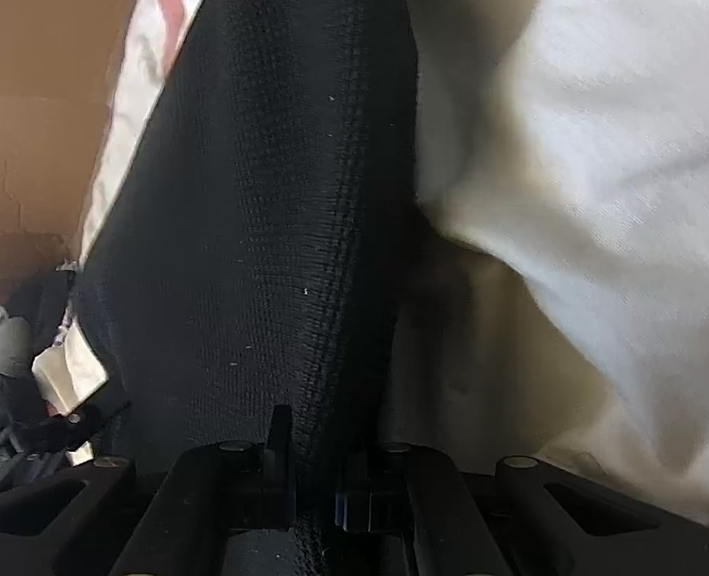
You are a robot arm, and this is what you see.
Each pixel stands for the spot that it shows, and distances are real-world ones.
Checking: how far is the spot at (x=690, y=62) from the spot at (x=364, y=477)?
~9.1 cm

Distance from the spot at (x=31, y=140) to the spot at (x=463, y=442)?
~63.4 cm

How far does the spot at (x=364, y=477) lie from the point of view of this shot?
~9.7 cm

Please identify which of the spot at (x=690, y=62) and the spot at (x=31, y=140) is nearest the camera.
The spot at (x=690, y=62)

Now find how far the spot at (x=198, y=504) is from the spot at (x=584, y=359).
~7.8 cm

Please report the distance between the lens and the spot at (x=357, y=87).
~10.7 cm

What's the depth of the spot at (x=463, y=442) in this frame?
~14.0 cm

